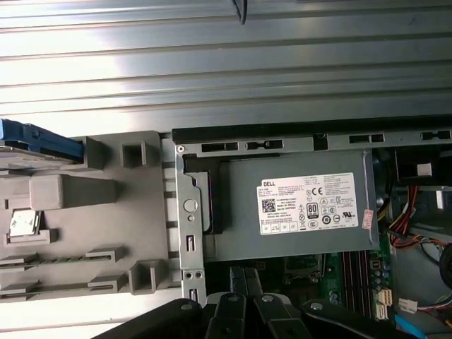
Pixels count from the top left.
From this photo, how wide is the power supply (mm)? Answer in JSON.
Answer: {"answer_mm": 78}
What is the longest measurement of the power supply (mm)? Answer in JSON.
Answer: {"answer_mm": 120}
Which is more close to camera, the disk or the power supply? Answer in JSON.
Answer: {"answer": "power supply"}
